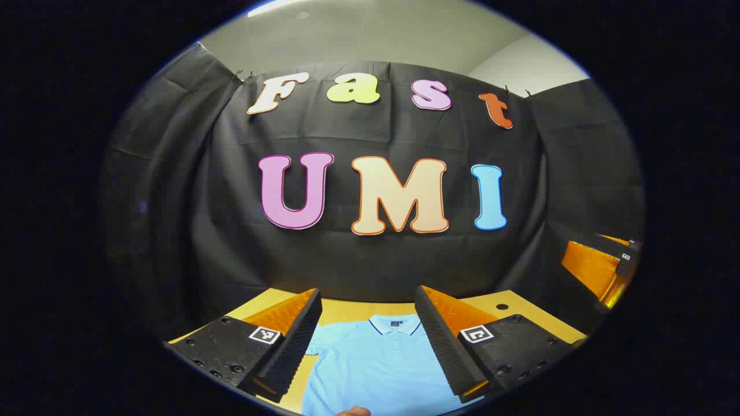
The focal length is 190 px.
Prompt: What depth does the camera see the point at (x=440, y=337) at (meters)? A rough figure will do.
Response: 0.08 m

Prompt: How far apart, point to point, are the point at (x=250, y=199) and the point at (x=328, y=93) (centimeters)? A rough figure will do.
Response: 62 cm

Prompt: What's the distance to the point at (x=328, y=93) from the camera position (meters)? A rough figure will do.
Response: 0.66 m

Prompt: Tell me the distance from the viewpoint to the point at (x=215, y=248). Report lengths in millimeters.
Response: 591 mm

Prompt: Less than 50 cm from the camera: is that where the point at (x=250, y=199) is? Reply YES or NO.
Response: NO

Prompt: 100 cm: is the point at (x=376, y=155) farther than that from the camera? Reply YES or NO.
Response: NO

